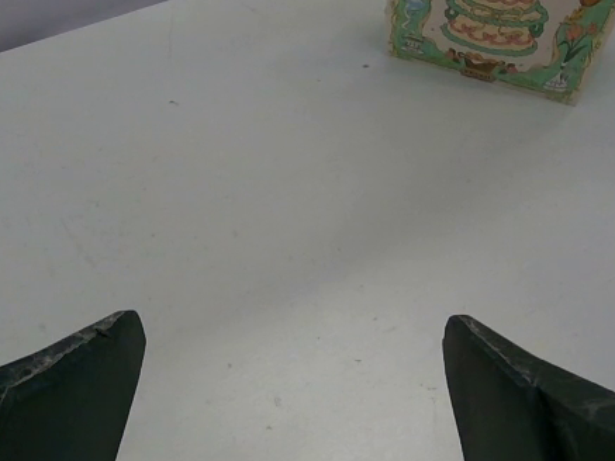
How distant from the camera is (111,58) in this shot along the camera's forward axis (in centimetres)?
60.7

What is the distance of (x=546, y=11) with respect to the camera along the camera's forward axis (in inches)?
19.50

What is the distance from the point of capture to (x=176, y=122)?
54.9 centimetres

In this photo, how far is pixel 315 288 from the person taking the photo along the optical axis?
1.446ft

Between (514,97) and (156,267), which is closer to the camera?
(156,267)

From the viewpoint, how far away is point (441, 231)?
47.3 centimetres

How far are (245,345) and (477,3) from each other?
368 millimetres

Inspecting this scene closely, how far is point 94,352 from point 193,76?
0.512m

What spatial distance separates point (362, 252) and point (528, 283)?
5.37 inches

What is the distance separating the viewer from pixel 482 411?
0.114 meters

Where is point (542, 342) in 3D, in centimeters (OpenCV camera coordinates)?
(17.9, 8.5, 41.3)

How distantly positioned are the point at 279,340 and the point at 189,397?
0.252 feet

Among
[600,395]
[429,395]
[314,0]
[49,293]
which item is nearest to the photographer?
[600,395]

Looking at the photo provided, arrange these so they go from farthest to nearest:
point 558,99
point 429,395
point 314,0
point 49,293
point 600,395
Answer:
point 314,0
point 558,99
point 49,293
point 429,395
point 600,395

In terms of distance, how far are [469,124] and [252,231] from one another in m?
0.243

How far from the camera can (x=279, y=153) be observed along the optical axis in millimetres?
526

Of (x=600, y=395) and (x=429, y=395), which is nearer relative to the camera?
(x=600, y=395)

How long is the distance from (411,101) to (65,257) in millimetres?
359

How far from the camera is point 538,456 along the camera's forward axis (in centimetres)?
8.5

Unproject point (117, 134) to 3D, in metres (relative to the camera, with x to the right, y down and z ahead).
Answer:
(-0.184, -0.093, 0.541)

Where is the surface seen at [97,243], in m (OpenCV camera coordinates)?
(-0.177, 0.012, 0.466)

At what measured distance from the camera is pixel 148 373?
39.9 cm

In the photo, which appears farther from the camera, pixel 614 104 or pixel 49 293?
pixel 614 104
